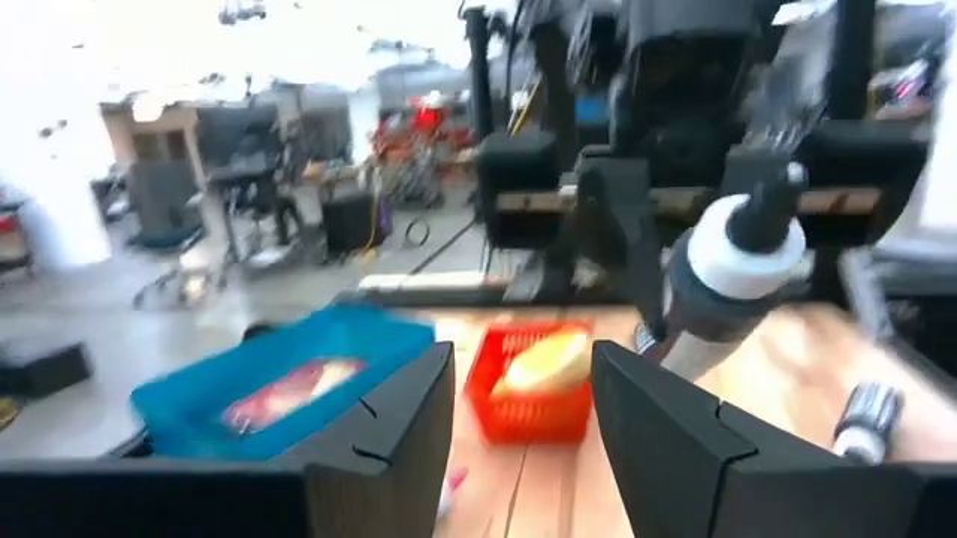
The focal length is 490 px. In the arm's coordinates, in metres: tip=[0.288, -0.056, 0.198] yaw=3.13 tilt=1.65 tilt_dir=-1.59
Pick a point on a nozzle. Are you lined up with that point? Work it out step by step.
Nozzle: at (758, 223)
Where the gripper would land if lowered vertically: below the image
Gap right in the image ≈ 0.064 m
Gap up in the image ≈ 0.024 m
Image right, in the arm's axes = (cos(yaw), sin(yaw)) = (cos(3.13), sin(3.13)) = (-1.000, 0.012)
Image up, in the arm's axes = (-sin(yaw), cos(yaw)) = (-0.012, -1.000)
Move = gap right · image right + gap up · image up = 0.064 · (-1.000, 0.012) + 0.024 · (-0.012, -1.000) = (-0.064, -0.023) m
Target = tip + move = (0.288, -0.056) + (-0.064, -0.023) = (0.224, -0.079) m
Distance to move = √((-0.064)² + (-0.023)²) = 0.068 m
Lined up (within 0.02 m)? 0.068 ≥ 0.02, so no
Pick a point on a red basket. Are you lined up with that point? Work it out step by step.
Red basket: at (530, 417)
Where the gripper would land if lowered vertically: below the image
Gap right in the image ≈ 0.014 m
Gap up in the image ≈ 0.269 m
Image right, in the arm's axes = (cos(yaw), sin(yaw)) = (cos(3.13), sin(3.13)) = (-1.000, 0.012)
Image up, in the arm's axes = (-sin(yaw), cos(yaw)) = (-0.012, -1.000)
Move = gap right · image right + gap up · image up = 0.014 · (-1.000, 0.012) + 0.269 · (-0.012, -1.000) = (-0.017, -0.269) m
Target = tip + move = (0.288, -0.056) + (-0.017, -0.269) = (0.271, -0.325) m
Distance to move = √((-0.017)² + (-0.269)²) = 0.270 m
Lined up (within 0.02 m)? 0.270 ≥ 0.02, so no
